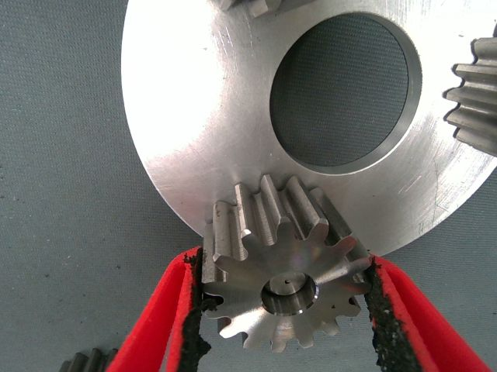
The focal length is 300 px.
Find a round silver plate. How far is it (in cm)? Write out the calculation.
Position in the image: (203, 139)
Endpoints: (129, 127), (453, 127)
Span in the image = 453 - 129 = 324 px
Physical span ≈ 10.6 cm
Distance from the camera = focal length * physical span / span in the image = 300 * 10.6 / 324 = 9.8 cm
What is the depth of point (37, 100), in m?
0.088
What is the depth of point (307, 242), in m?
0.078
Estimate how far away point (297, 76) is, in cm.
9.7
